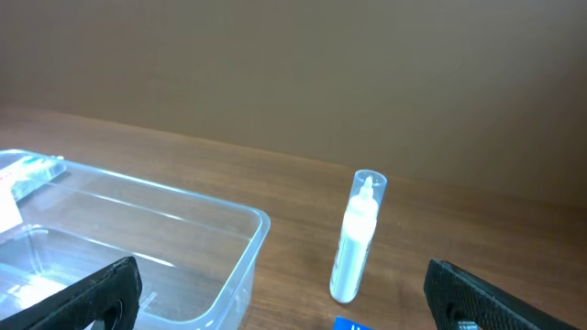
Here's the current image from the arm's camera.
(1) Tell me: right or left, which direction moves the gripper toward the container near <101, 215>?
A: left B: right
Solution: A: left
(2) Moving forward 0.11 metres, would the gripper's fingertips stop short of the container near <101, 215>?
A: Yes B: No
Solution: A: Yes
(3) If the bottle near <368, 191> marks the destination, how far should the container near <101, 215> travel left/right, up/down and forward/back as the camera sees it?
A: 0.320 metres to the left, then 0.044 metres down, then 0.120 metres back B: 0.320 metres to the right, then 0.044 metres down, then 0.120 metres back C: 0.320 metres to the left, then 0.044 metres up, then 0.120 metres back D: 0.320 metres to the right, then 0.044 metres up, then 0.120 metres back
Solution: D: 0.320 metres to the right, then 0.044 metres up, then 0.120 metres back
